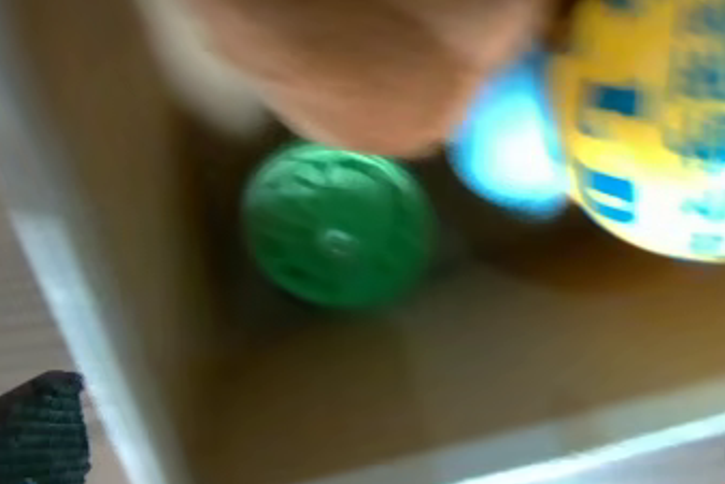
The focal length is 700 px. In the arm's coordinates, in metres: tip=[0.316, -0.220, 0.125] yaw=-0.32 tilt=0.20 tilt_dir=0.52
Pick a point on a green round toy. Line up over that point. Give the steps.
Green round toy: pixel (334, 207)
Where the gripper would land: (344, 172)
Offset right in the image ≈ -0.003 m
Offset up in the image ≈ -0.010 m
Image right, in the arm's axes = (cos(yaw), sin(yaw)) = (cos(-0.32), sin(-0.32)) = (0.949, -0.315)
Image up, in the arm's axes = (-sin(yaw), cos(yaw)) = (0.315, 0.949)
Move = offset right × image right + offset up × image up = -0.003 × (0.949, -0.315) + (-0.010) × (0.315, 0.949) = (-0.006, -0.009) m
Target = tip + move = (0.316, -0.220) + (-0.006, -0.009) = (0.310, -0.229) m
Distance to move = √((-0.006)² + (-0.009)²) = 0.011 m
Lined up to begin with (within 0.02 m)? 0.011 < 0.02, so yes
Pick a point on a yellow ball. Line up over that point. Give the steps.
Yellow ball: pixel (721, 84)
Where the gripper would land: (344, 172)
Offset right in the image ≈ 0.064 m
Offset up in the image ≈ 0.037 m
Image right, in the arm's axes = (cos(yaw), sin(yaw)) = (cos(-0.32), sin(-0.32)) = (0.949, -0.315)
Image up, in the arm's axes = (-sin(yaw), cos(yaw)) = (0.315, 0.949)
Move = offset right × image right + offset up × image up = 0.064 × (0.949, -0.315) + 0.037 × (0.315, 0.949) = (0.072, 0.015) m
Target = tip + move = (0.316, -0.220) + (0.072, 0.015) = (0.388, -0.205) m
Distance to move = √(0.072² + 0.015²) = 0.074 m
Lined up to begin with (within 0.02 m)? 0.074 ≥ 0.02, so no
